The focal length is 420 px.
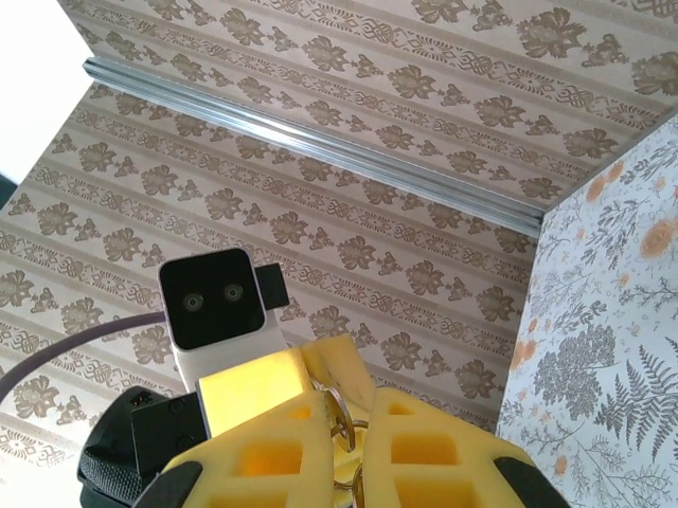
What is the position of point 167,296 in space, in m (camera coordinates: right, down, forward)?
(-0.076, 0.019, 0.180)

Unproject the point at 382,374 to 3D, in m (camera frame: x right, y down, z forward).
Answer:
(0.070, 0.207, 0.712)

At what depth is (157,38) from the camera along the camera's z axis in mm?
721

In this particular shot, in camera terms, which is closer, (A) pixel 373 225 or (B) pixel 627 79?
(B) pixel 627 79

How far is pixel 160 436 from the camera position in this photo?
15.8cm

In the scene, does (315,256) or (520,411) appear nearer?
(520,411)

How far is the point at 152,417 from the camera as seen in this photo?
161mm

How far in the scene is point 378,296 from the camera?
29.66 inches

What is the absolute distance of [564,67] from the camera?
1.634 ft

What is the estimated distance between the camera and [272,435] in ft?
0.235

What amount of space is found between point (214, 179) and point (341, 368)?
0.758 metres

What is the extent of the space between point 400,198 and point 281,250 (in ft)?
0.833

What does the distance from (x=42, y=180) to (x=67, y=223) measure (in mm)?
109

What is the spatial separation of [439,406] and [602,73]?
0.540 metres

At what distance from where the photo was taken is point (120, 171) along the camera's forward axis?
803 mm

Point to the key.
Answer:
(337, 416)

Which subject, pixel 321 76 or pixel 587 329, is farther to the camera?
pixel 321 76

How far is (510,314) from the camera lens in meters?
0.752
